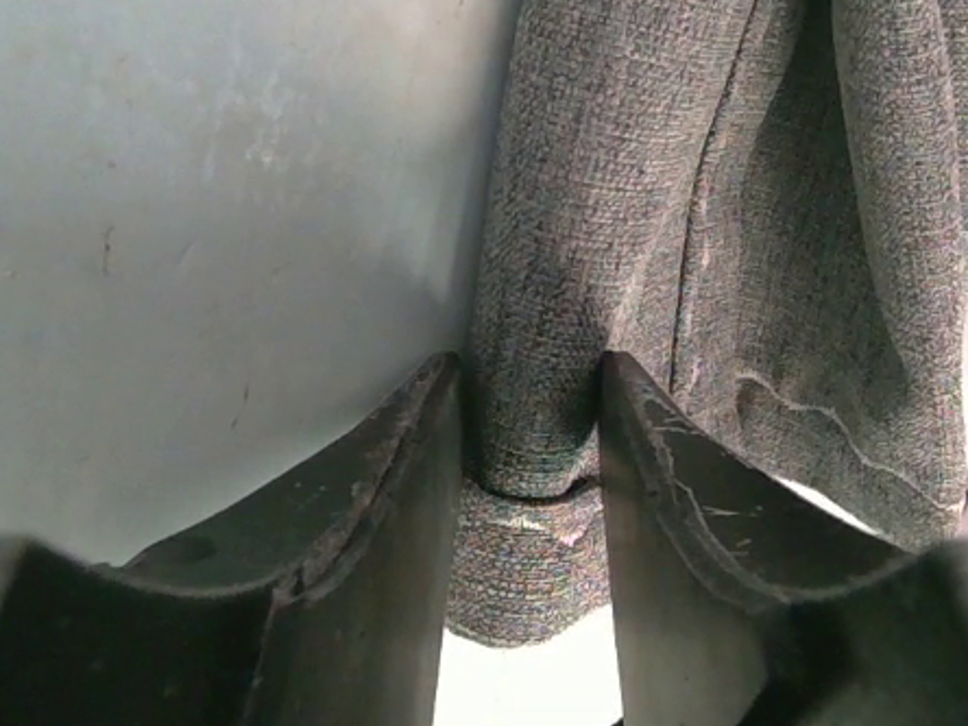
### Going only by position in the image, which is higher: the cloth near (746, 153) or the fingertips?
the cloth near (746, 153)

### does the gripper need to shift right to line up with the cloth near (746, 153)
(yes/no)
yes

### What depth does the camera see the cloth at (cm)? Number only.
16.0

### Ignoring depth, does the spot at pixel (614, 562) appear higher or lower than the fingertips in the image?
lower

